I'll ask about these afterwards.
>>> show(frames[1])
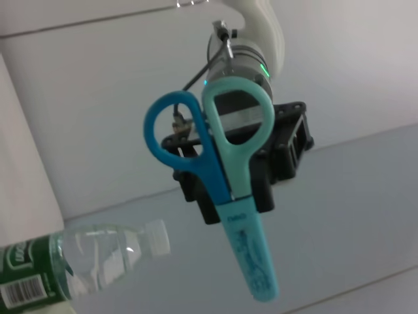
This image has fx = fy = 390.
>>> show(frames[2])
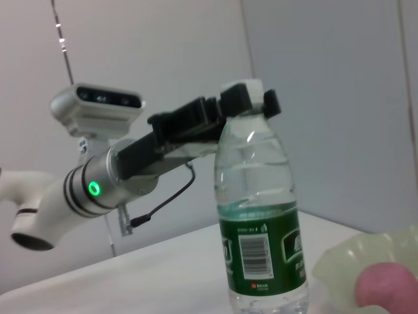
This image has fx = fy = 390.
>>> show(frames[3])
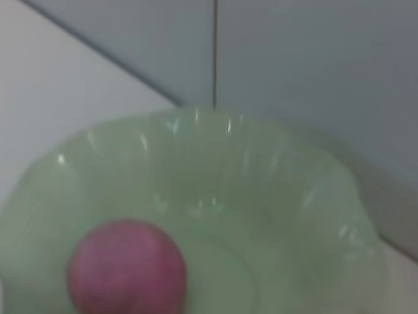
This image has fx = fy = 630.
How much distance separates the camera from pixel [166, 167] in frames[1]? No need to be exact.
Approximately 88 cm.

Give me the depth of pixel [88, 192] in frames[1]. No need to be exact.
Approximately 85 cm.

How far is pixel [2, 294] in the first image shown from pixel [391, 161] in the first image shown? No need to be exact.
Approximately 82 cm.

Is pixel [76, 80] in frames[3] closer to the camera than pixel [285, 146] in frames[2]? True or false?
True.

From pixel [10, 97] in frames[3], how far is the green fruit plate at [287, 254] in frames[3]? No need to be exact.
Approximately 28 cm.

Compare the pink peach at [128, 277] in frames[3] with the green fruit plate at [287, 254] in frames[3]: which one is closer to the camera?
The pink peach.

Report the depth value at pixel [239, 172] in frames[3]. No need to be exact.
Approximately 41 cm.

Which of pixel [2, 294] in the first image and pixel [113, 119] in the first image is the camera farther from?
Pixel [113, 119] in the first image.

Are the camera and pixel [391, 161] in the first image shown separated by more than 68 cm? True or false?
True.

